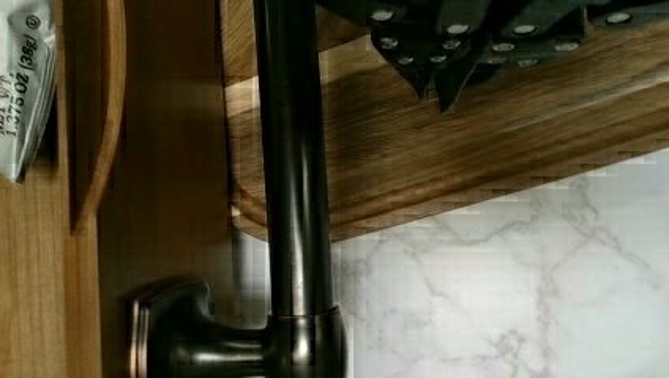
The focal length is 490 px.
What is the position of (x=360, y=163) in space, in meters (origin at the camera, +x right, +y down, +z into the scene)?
(0.009, -0.010, 0.231)

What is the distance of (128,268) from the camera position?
0.512 ft

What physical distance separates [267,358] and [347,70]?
13.7 centimetres

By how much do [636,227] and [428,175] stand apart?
9.3 centimetres

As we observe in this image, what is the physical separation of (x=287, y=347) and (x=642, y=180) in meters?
0.170

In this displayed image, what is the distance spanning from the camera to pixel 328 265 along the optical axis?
0.167 metres

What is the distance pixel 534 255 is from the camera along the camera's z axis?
22.4 cm

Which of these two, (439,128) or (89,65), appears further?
(439,128)

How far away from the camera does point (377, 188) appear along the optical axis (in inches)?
9.05

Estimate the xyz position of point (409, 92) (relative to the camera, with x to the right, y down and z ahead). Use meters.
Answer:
(0.032, -0.043, 0.227)

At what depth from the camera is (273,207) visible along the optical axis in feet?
0.543

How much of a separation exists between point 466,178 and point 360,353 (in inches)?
3.92

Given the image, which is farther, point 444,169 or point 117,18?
point 444,169

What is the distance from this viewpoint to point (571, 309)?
0.220m

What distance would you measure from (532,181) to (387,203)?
6.5 cm

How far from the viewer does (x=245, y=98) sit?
0.789 feet

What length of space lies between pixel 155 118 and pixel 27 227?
11.8 centimetres

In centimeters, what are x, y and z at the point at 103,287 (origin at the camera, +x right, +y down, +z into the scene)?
(-7.0, 3.1, 14.4)

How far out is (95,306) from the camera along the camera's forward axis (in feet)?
0.465

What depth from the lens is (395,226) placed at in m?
0.230

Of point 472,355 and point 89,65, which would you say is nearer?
point 89,65
